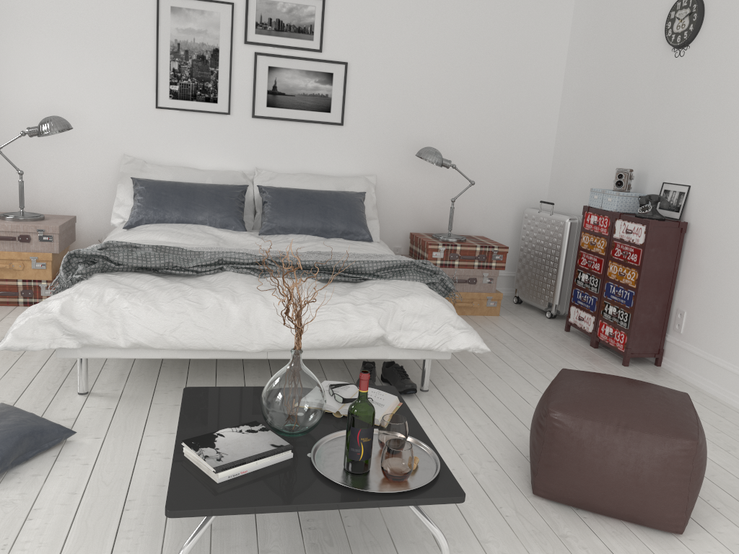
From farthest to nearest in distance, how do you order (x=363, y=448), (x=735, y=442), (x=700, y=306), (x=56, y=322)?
1. (x=700, y=306)
2. (x=735, y=442)
3. (x=56, y=322)
4. (x=363, y=448)

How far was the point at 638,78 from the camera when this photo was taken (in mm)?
4464

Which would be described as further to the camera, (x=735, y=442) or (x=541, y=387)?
(x=541, y=387)

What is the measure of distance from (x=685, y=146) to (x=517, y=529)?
286 cm

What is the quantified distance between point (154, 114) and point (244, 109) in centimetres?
66

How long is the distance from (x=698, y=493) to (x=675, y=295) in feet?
6.66

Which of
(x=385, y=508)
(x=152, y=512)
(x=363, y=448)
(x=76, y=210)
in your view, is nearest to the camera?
(x=363, y=448)

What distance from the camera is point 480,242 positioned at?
5001 millimetres

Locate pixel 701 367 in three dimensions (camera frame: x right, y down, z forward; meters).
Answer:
(1.97, 0.54, 3.79)

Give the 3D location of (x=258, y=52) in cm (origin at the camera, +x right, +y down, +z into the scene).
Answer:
(-85, -171, 487)

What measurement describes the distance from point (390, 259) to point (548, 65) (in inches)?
104

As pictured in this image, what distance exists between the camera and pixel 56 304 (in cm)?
278

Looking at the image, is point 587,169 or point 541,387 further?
point 587,169

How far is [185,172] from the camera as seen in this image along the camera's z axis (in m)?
4.71

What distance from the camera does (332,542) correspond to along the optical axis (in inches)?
80.8

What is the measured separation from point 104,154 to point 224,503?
3837 mm

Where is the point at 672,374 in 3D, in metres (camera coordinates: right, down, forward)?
(1.88, 0.61, 3.97)

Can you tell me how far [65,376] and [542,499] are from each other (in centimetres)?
232

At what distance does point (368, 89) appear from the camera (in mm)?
5112

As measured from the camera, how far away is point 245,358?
3.03 m

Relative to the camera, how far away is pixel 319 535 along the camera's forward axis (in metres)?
2.08

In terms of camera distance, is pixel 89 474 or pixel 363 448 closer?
pixel 363 448

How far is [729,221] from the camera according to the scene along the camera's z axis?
143 inches
